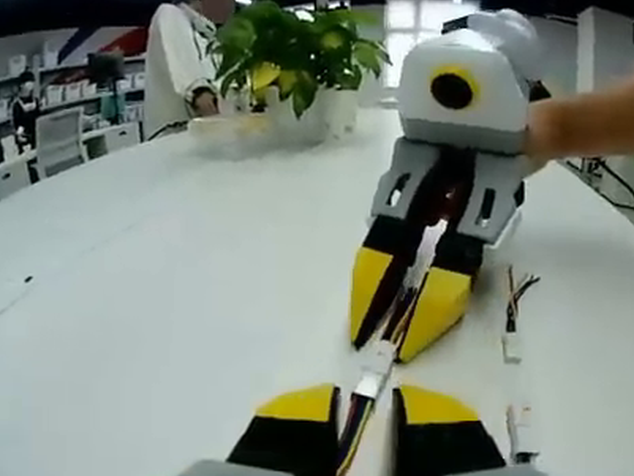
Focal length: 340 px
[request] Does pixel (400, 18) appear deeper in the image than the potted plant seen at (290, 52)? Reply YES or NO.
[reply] YES.
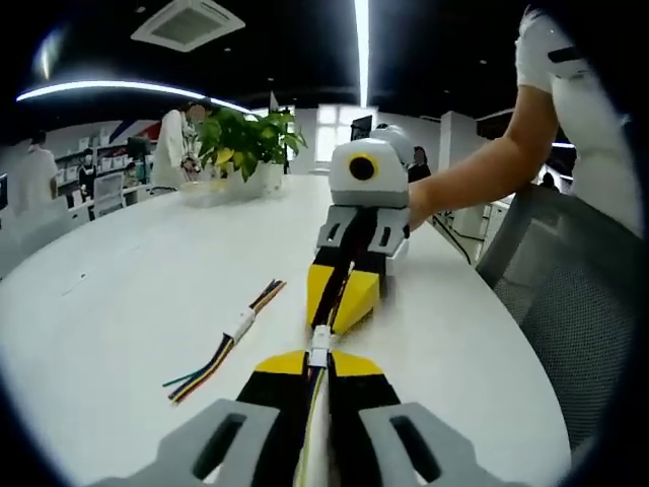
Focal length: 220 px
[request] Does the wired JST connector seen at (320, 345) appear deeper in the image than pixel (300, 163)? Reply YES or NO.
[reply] NO.
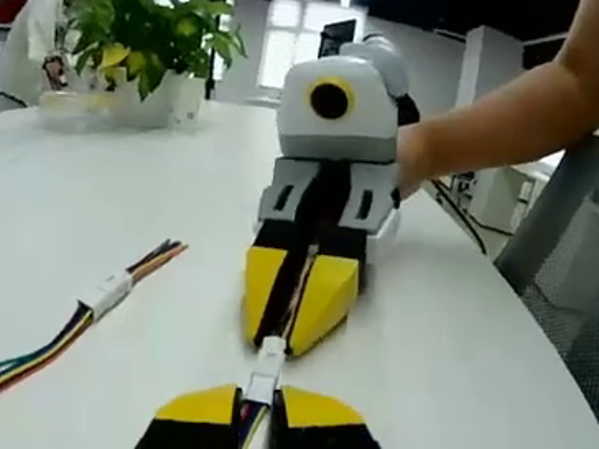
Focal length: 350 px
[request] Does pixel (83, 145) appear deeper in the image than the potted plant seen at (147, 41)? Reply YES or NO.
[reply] NO.
